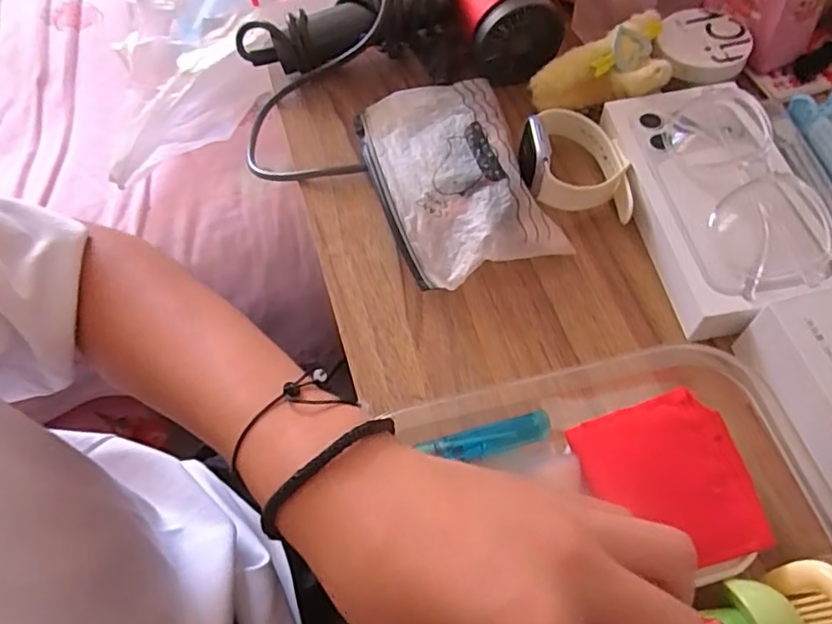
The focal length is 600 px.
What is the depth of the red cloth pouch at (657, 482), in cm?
26.9
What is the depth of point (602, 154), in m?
0.368
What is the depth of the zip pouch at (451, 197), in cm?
39.8
